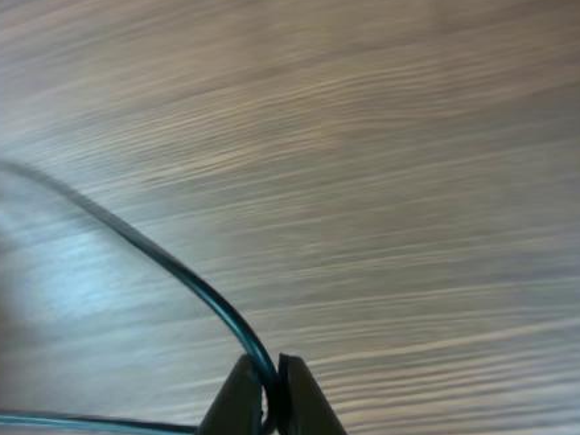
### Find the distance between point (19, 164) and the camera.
I'd say 0.280 meters.

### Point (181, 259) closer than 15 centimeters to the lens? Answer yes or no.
No.

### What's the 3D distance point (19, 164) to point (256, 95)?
It comes to 0.168 meters.

